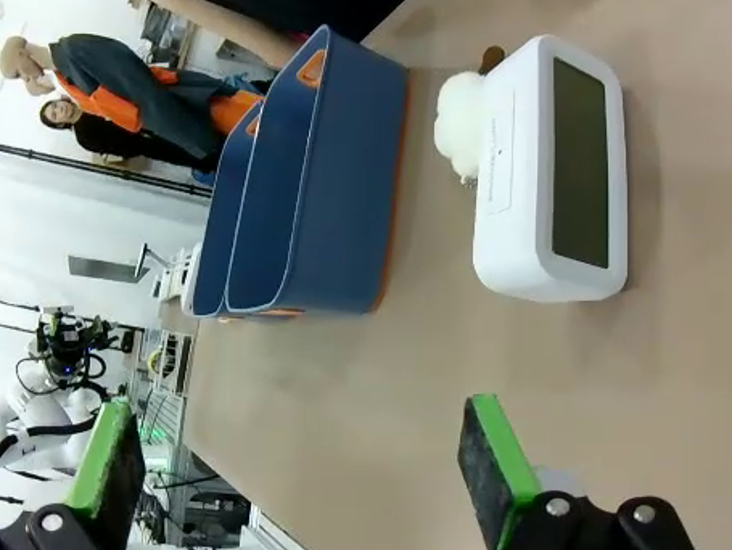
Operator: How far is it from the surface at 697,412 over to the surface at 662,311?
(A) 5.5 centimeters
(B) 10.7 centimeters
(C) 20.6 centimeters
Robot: (A)
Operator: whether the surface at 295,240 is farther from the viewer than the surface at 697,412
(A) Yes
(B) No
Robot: (A)
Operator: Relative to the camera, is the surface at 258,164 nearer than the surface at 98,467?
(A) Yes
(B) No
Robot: (B)
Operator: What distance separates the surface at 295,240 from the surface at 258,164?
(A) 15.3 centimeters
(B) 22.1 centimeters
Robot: (B)
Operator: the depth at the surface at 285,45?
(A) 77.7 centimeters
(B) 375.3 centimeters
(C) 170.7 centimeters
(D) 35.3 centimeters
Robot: (A)
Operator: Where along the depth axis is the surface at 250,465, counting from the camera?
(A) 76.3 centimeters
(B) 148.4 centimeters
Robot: (A)
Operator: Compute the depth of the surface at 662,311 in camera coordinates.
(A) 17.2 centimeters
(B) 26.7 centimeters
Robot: (B)
